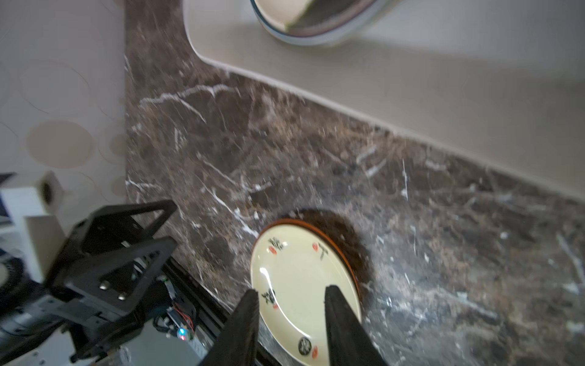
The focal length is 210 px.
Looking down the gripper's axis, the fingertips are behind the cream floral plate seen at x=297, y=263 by 12.1 centimetres.
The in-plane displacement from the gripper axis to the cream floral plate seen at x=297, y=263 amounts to 0.9 centimetres to the right and 11.1 centimetres down.
